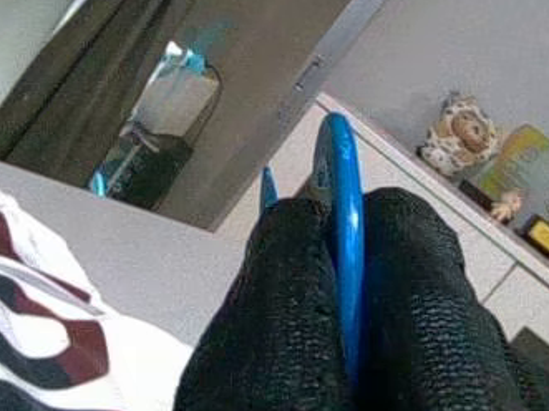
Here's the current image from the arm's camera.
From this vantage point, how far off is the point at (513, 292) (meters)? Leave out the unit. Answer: 0.942
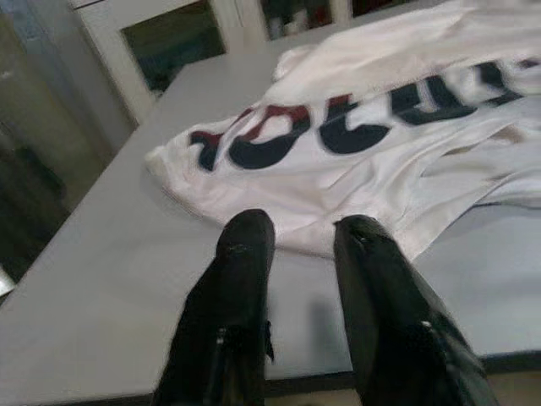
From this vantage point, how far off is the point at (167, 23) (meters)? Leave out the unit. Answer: 0.886
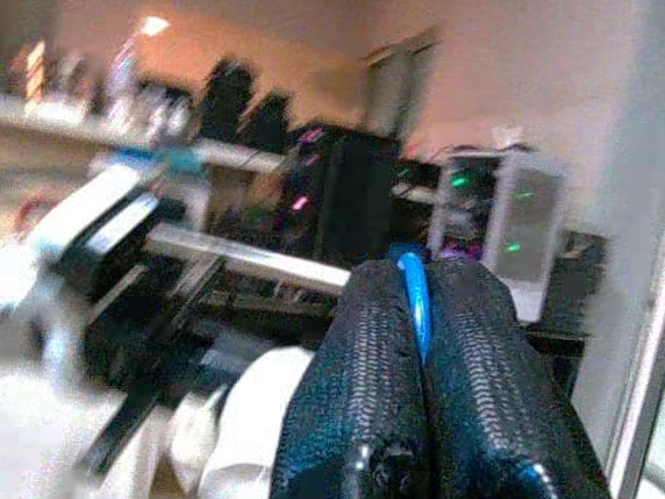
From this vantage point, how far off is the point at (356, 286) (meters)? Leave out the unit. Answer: 0.082
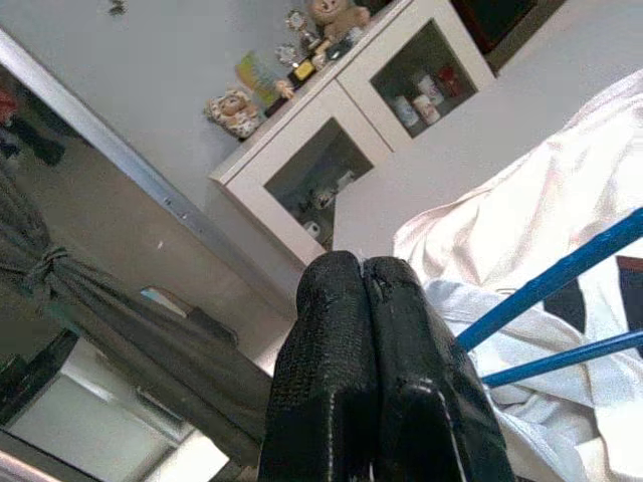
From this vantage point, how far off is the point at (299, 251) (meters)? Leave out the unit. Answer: 1.001
